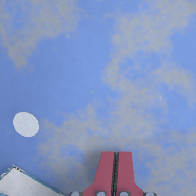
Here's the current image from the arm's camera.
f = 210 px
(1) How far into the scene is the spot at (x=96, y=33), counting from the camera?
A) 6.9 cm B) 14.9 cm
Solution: B) 14.9 cm
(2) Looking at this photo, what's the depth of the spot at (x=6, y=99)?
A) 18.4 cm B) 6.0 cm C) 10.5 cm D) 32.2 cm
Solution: A) 18.4 cm
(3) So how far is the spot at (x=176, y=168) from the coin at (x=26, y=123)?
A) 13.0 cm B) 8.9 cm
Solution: A) 13.0 cm
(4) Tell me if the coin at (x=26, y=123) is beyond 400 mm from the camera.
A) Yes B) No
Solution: B) No
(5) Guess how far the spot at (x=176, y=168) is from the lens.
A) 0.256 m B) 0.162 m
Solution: B) 0.162 m
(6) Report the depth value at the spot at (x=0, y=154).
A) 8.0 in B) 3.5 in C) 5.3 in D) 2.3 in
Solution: A) 8.0 in
